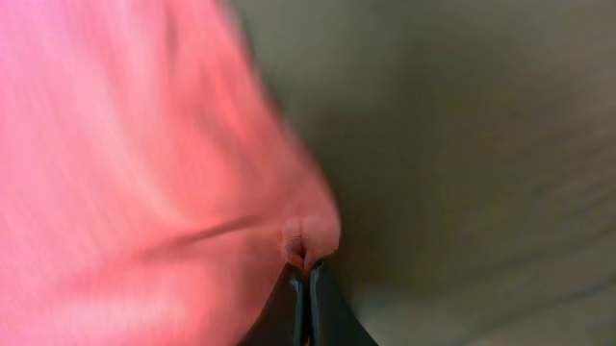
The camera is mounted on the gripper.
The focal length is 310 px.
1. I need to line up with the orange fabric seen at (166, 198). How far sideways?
Approximately 2.5 in to the left.
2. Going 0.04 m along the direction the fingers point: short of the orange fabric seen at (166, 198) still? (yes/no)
Yes.
